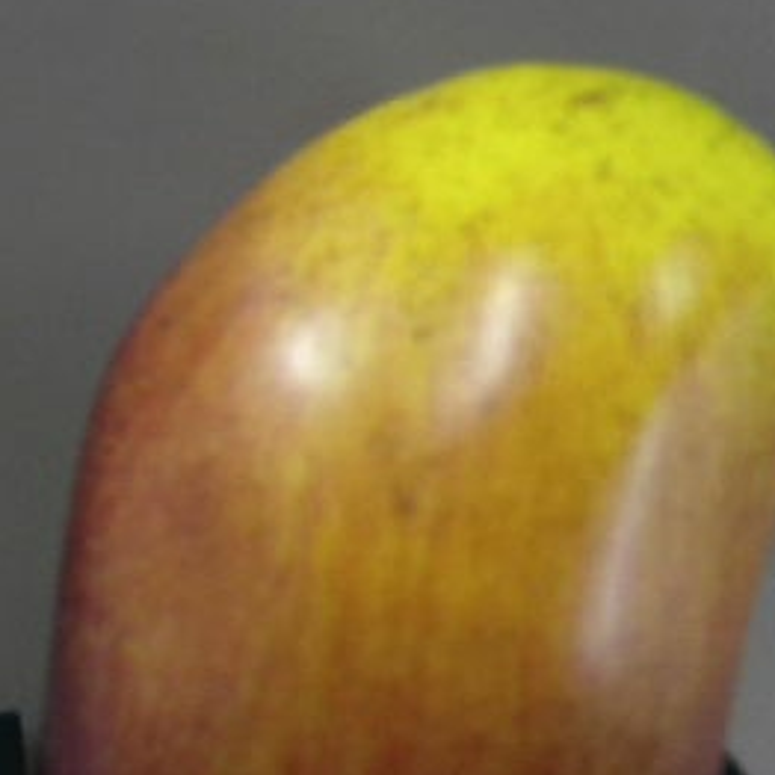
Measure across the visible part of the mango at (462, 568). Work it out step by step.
Physical size ≈ 6.1 cm
Endpoints: (78, 479), (744, 635)
Size in pixels = sqrt((744 - 78)^2 + (635 - 479)^2) = 684 px
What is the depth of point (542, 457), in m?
0.111
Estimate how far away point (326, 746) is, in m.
0.113
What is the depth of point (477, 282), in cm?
11.2
